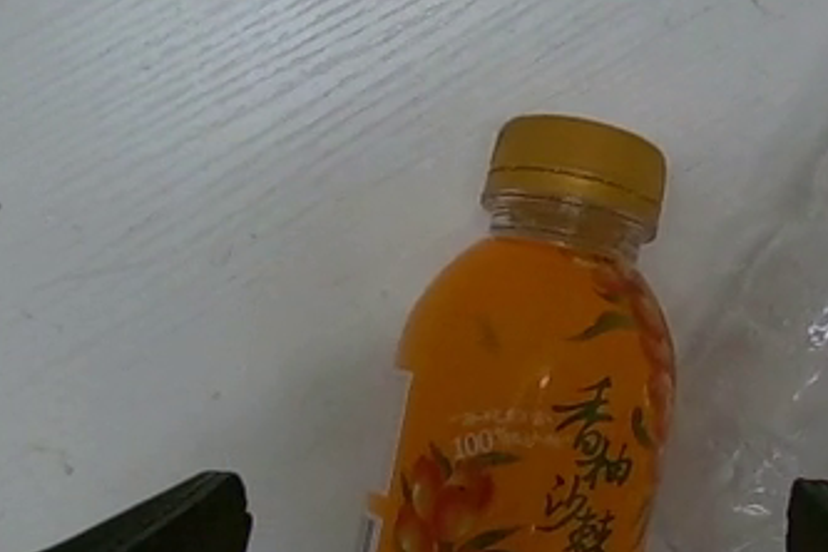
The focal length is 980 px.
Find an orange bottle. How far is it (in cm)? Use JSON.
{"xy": [506, 528], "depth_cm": 18.7}
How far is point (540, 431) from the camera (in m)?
0.188
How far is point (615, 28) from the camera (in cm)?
23.4
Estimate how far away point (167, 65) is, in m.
0.228
